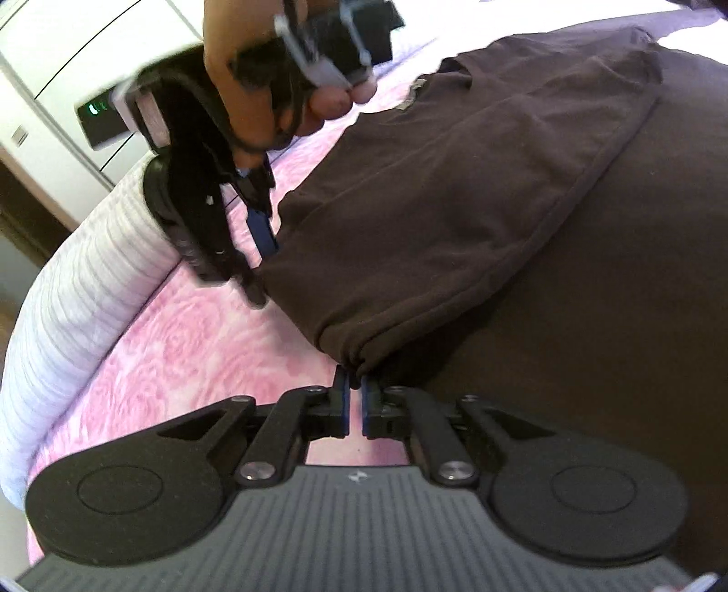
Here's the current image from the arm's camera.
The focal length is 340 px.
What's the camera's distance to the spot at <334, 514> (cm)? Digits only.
5.0
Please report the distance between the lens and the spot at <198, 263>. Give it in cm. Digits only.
17.1
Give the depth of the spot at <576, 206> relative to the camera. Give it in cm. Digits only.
16.0
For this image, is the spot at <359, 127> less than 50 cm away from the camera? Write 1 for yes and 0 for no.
1
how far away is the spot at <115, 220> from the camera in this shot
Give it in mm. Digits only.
365
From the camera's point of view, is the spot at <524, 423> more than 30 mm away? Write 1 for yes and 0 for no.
1
